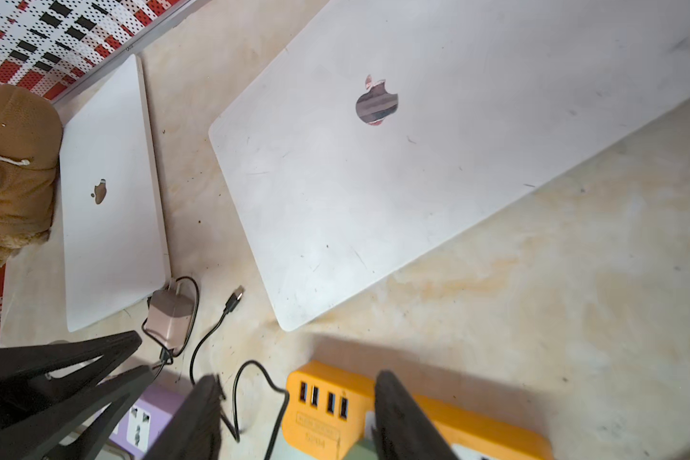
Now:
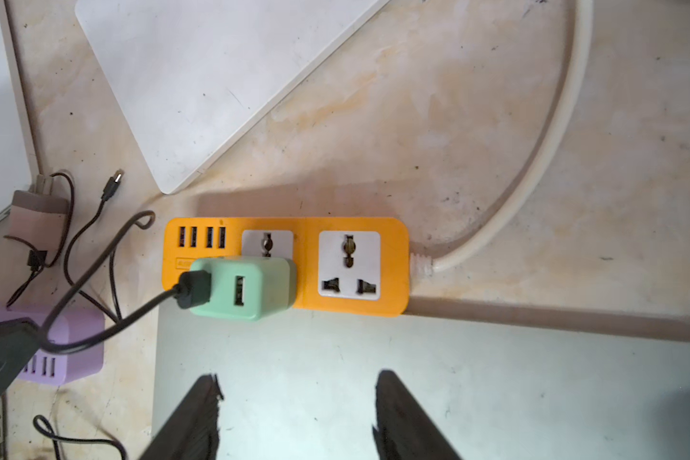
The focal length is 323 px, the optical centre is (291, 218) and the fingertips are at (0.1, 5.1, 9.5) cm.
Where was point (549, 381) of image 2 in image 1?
out of view
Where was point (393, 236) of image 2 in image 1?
out of view
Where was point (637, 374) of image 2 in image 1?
out of view
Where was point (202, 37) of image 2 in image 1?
[327, 188]
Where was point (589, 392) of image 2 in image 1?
out of view
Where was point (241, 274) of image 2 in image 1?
out of view
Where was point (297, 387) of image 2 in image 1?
out of view
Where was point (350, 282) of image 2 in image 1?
out of view
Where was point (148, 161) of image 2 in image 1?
[269, 295]
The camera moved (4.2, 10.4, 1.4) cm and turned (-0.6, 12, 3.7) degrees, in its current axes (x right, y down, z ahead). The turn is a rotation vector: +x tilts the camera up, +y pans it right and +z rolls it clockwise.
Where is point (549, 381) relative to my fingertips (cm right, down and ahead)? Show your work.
Same point in image 1: out of view, so can't triangulate
Estimated depth ≈ 15.4 cm
Right of the camera ≈ 12.3 cm
Down from the camera ≈ 7.3 cm
Offset = (right, down, depth) − fingertips = (12.3, 7.3, 15.4) − (0.1, 5.1, 9.5) = (12.2, 2.2, 5.9) cm
If I closed now, would that point be between the fingertips? no
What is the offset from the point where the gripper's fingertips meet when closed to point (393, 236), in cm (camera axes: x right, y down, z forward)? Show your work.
Same point in image 1: out of view, so can't triangulate
Estimated depth ≈ 17.1 cm
Right of the camera = (x − centre x) × depth / focal length = (393 − 291) × 17.1 / 323 = 5.4 cm
Down from the camera = (y − centre y) × depth / focal length = (236 − 218) × 17.1 / 323 = 1.0 cm
Offset = (right, down, depth) − fingertips = (5.4, 1.0, 17.1) − (0.1, 5.1, 9.5) = (5.3, -4.1, 7.6) cm
If I closed now, would that point be between the fingertips? no
